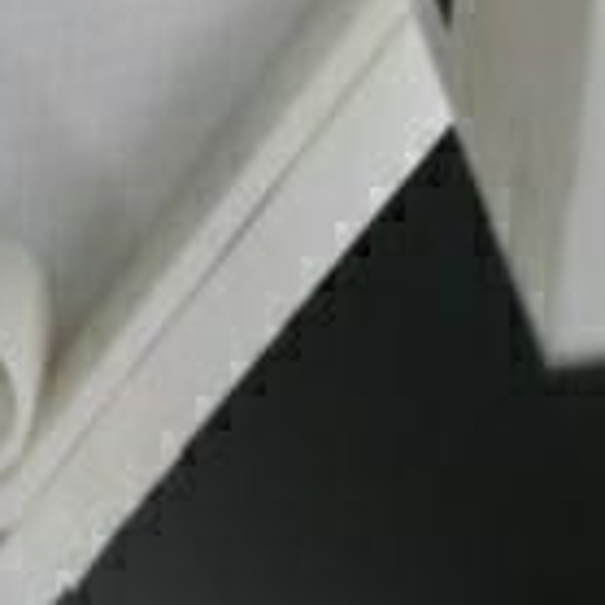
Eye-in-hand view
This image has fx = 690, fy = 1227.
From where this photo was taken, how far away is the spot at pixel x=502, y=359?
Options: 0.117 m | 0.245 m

0.245 m

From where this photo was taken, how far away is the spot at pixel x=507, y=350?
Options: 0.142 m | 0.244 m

0.244 m

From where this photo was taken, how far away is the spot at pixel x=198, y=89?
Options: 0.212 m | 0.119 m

0.212 m

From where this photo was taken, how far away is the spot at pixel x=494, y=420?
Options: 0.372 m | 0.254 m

0.254 m

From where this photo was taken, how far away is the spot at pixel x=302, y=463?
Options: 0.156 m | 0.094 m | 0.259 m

0.259 m

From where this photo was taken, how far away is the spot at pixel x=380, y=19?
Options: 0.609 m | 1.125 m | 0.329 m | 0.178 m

0.178 m

